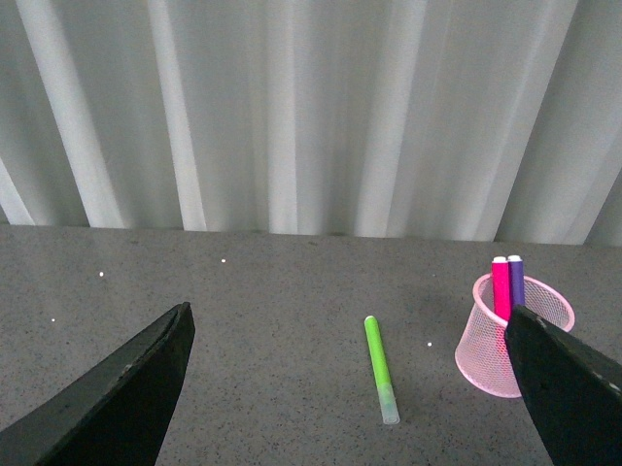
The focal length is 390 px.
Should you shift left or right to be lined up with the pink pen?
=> The pink pen? right.
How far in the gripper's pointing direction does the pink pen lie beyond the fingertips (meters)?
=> Still 0.219 m.
